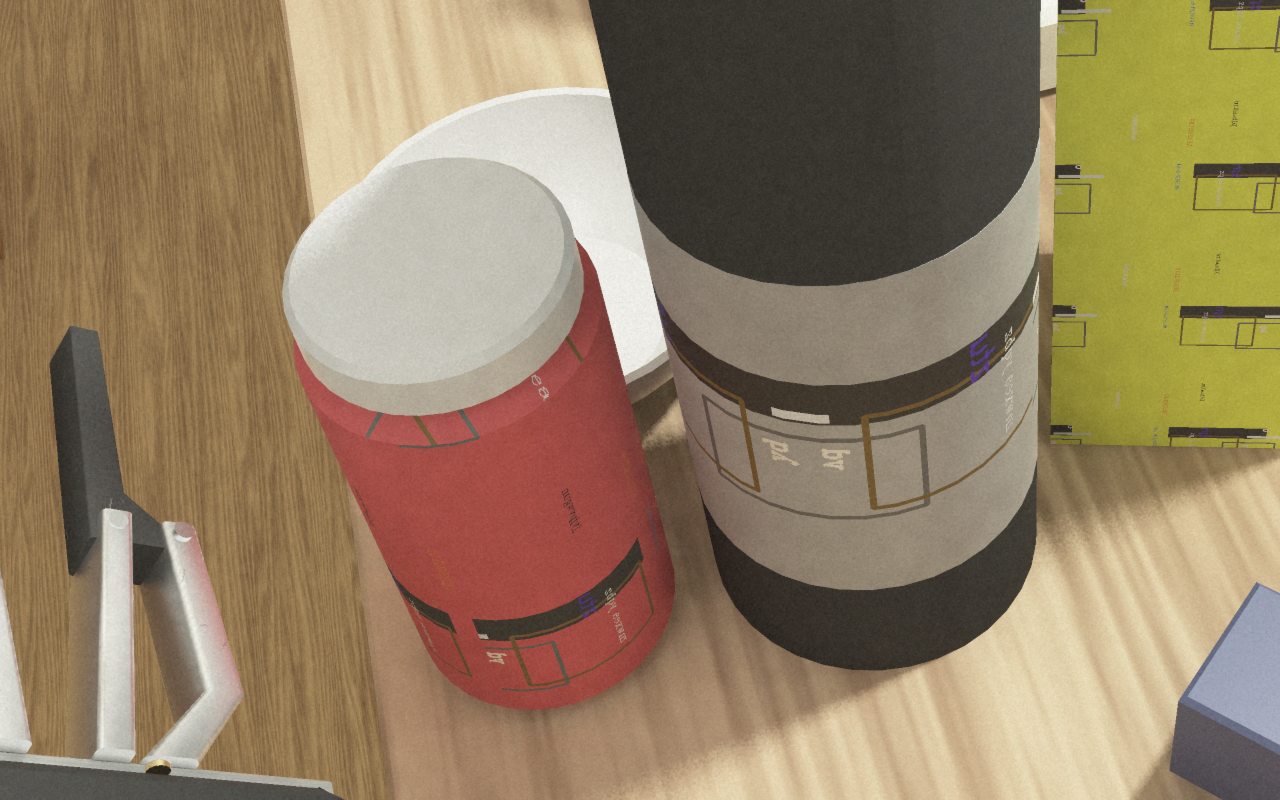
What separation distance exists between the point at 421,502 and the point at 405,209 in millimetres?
66

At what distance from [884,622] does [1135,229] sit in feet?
0.377

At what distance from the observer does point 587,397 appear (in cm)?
44.0

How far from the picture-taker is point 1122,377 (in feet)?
1.713

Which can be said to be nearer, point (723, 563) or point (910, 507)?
point (910, 507)

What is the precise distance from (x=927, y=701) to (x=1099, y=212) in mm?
132

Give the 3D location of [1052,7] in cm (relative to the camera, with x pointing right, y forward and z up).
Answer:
(12.6, 60.6, 12.0)

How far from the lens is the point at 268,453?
5.552 ft

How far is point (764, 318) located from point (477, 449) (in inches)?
2.74

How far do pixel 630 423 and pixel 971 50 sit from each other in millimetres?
148

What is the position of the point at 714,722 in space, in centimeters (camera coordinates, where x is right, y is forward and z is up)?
(1.9, 51.4, -8.4)

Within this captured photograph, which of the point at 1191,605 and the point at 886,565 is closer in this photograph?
the point at 886,565

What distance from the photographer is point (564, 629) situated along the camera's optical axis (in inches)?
19.29

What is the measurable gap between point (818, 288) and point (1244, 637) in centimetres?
14.8

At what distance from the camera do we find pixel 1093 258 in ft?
1.596

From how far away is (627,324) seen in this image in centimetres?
59.5

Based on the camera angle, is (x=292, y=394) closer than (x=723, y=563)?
No

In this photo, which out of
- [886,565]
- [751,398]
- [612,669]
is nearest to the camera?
[751,398]

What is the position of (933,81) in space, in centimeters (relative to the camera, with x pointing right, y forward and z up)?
(5.3, 35.7, 5.8)

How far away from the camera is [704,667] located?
52.5 centimetres

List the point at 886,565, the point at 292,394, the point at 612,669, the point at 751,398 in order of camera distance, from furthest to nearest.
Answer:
1. the point at 292,394
2. the point at 612,669
3. the point at 886,565
4. the point at 751,398

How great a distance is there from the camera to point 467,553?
0.459 m

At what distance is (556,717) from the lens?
0.522 m
